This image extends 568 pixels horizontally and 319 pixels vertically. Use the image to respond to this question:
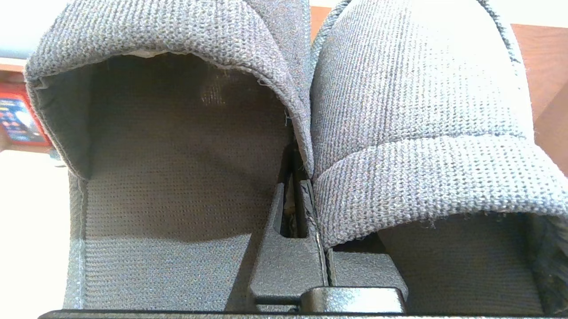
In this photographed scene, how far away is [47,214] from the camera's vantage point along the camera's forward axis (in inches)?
33.29

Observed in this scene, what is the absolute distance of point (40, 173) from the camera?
874mm

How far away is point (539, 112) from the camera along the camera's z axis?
1.175 m

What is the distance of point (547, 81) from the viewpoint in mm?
1085

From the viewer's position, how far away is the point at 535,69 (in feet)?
3.470

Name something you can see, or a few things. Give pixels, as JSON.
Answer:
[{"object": "grey slippers", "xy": [417, 110]}]

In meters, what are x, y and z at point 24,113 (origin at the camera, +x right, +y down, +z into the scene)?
(-0.795, -0.142, 0.863)

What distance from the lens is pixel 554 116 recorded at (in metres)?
1.128

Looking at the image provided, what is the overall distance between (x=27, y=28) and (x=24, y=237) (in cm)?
55.8

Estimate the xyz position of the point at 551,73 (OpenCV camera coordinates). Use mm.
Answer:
(999, -323, 1063)

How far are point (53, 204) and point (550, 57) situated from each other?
69.24 inches

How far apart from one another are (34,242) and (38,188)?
8.43 inches

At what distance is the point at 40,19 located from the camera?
0.611 metres

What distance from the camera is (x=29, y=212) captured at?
2.778 feet
